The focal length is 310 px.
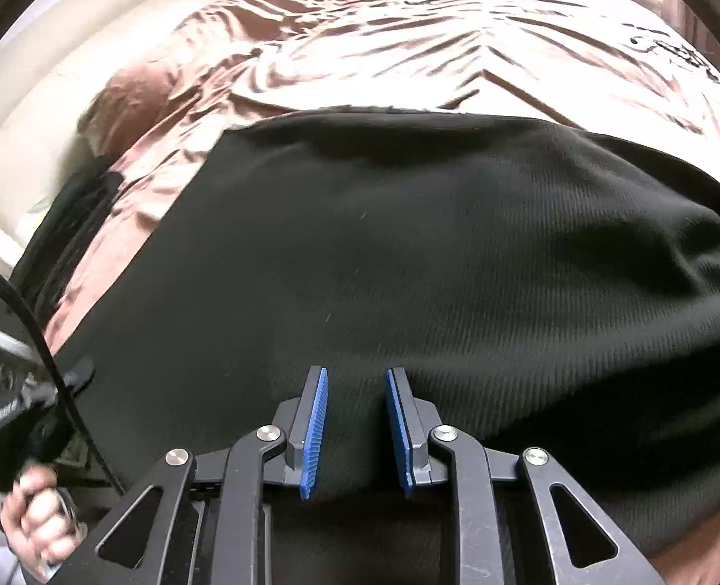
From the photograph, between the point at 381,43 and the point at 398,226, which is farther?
the point at 381,43

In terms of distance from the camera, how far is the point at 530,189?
0.142 metres

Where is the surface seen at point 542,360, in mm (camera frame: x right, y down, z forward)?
(71, 26, 108)

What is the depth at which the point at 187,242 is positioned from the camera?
197 mm

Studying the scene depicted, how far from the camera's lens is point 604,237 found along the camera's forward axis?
11.5cm

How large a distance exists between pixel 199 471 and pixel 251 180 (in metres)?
0.191

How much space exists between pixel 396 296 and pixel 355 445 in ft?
0.224

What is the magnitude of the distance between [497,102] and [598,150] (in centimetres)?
9.4

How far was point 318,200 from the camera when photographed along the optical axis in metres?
0.183

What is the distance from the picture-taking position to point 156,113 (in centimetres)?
39.7

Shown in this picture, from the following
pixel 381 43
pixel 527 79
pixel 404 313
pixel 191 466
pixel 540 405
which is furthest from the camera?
pixel 381 43

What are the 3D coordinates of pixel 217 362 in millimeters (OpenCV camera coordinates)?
(-75, 37, 154)

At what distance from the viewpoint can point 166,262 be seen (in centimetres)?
19.5

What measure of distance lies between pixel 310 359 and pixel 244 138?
198 millimetres

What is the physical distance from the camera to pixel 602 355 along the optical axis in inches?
3.77

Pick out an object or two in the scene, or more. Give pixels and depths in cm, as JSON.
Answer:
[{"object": "brown cover", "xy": [409, 47], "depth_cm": 26.4}]

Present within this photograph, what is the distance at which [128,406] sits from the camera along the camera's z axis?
0.157 metres

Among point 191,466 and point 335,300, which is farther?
point 335,300
